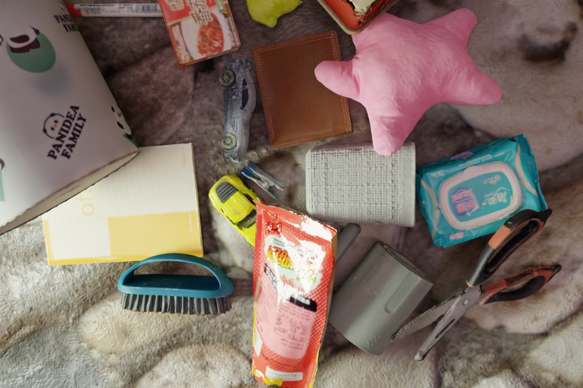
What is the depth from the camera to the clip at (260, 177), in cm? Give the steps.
Edge pixels: (246, 161), (284, 191)
Actual size parallel to the image plane ≈ 5.8 cm
Size in the image = √((284 − 246)² + (191 − 161)²) = 48 px
Focal length ≈ 540 px
Depth = focal length × actual size / size in the image = 540 × 5.8 / 48 = 65.2 cm
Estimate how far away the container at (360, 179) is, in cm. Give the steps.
Edge pixels: (305, 184), (415, 184)
Actual size parallel to the image plane ≈ 12.2 cm
Size in the image = 415 − 305 = 110 px
Depth = focal length × actual size / size in the image = 540 × 12.2 / 110 = 59.9 cm
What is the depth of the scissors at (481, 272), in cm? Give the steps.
Edge pixels: (543, 225), (416, 353)
Actual size parallel to the image plane ≈ 20.1 cm
Size in the image = √((543 − 416)² + (353 − 225)²) = 180 px
Depth = focal length × actual size / size in the image = 540 × 20.1 / 180 = 60.3 cm
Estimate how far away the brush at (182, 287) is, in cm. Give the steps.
Edge pixels: (118, 280), (233, 287)
Actual size parallel to the image plane ≈ 14.0 cm
Size in the image = √((233 − 118)² + (287 − 280)²) = 115 px
Depth = focal length × actual size / size in the image = 540 × 14.0 / 115 = 65.7 cm
